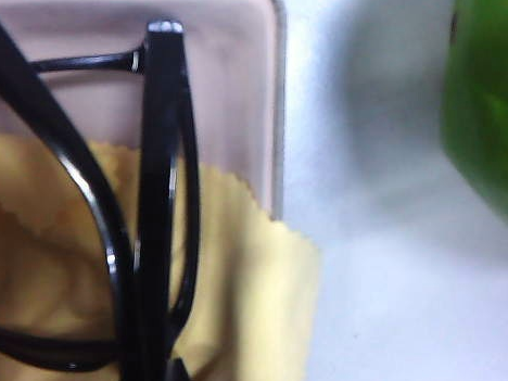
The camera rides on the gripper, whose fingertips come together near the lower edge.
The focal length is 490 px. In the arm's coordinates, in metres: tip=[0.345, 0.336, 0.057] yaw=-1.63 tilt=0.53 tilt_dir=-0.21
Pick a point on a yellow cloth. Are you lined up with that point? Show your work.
Yellow cloth: pixel (272, 299)
Going straight down, the gripper lands at: (156, 369)
Error right in the picture ~ 0.025 m
Error up in the picture ~ 0.011 m
Picture right, in the arm's axes = (cos(yaw), sin(yaw)) = (cos(-1.63), sin(-1.63)) = (-0.059, -0.998)
Picture up, in the arm's axes = (-sin(yaw), cos(yaw)) = (0.998, -0.059)
Move = error right * picture right + error up * picture up = 0.025 * (-0.059, -0.998) + 0.011 * (0.998, -0.059) = (0.010, -0.026) m
Goal = tip + move = (0.345, 0.336) + (0.010, -0.026) = (0.355, 0.310) m
Length of the move = sqrt(0.010**2 + (-0.026)**2) = 0.028 m
Lined up (within 0.02 m)? 0.028 >= 0.02, so no
